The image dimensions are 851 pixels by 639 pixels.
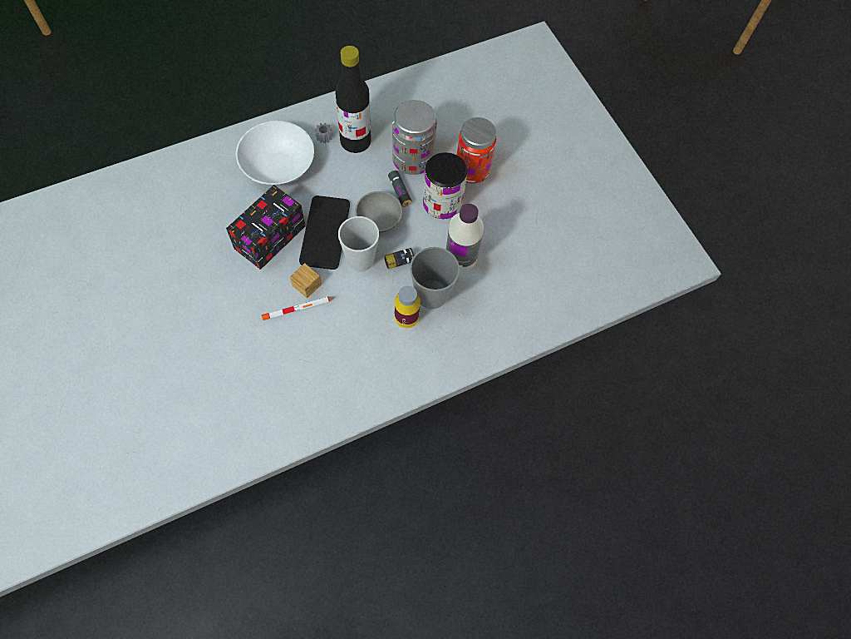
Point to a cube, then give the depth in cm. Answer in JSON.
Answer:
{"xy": [306, 280], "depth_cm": 126.6}

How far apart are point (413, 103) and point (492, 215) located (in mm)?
249

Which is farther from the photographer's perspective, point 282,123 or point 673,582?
point 673,582

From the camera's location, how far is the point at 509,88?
1.504m

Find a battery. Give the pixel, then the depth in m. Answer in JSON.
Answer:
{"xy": [400, 188], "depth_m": 1.370}

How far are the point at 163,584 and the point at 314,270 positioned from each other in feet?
3.229

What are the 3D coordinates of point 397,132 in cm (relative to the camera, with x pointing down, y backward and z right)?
(-33.2, -131.2, -4.9)

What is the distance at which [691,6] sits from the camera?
8.662 feet

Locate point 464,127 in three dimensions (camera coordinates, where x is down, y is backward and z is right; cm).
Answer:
(-34.0, -131.0, 7.0)

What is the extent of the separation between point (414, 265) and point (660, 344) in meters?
1.109

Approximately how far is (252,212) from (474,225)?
38.6cm

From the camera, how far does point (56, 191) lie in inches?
53.52

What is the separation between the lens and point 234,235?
125.9 centimetres

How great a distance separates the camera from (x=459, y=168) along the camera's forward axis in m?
1.286

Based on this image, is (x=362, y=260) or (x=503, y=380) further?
(x=503, y=380)

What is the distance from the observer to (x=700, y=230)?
2.256 metres

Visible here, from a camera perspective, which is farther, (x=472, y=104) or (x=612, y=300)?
(x=472, y=104)

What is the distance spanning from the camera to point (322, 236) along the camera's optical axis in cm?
133.5

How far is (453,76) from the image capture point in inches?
59.51
